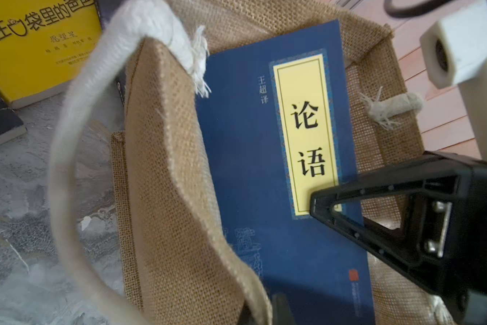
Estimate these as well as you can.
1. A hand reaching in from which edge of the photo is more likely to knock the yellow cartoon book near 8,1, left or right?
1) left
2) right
1)
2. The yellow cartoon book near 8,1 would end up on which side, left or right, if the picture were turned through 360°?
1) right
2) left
2)
